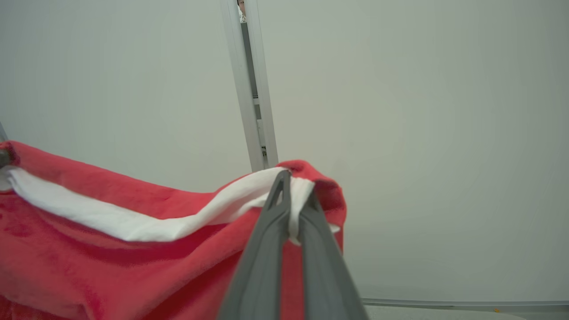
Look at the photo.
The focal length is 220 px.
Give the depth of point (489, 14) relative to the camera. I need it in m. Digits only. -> 0.422
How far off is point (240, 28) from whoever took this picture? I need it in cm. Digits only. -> 52.2
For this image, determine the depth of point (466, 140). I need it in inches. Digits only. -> 20.1
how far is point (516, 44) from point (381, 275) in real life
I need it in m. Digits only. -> 0.681
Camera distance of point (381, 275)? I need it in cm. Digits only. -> 68.0
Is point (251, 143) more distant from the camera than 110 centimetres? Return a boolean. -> false
